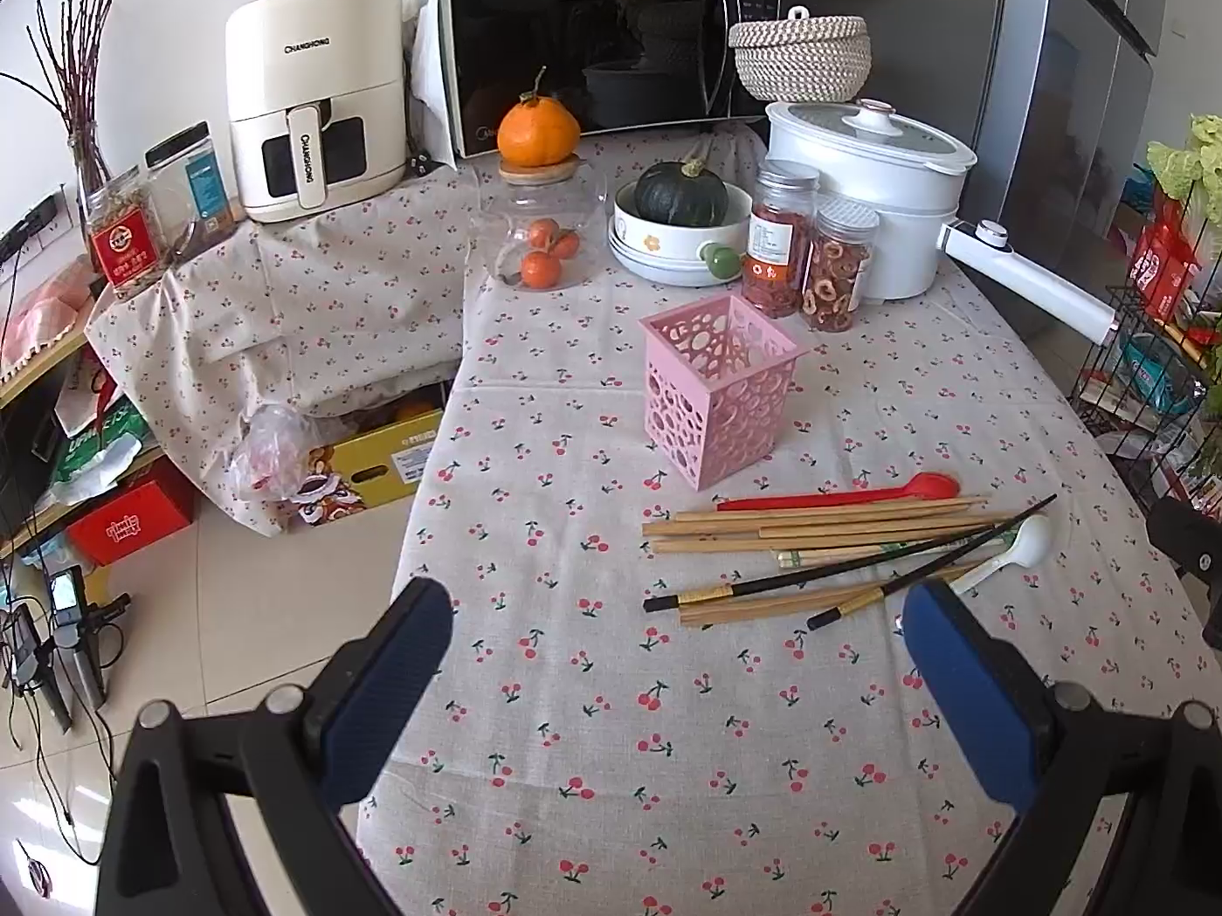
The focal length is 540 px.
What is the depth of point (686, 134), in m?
0.687
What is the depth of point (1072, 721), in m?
0.056
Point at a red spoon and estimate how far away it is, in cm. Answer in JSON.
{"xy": [934, 486], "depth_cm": 35.8}
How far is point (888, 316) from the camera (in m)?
0.527
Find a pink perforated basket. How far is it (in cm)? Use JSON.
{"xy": [715, 416], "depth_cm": 31.2}
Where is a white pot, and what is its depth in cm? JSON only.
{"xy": [905, 168], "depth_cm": 41.5}
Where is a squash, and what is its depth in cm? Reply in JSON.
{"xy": [541, 132], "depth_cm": 43.2}
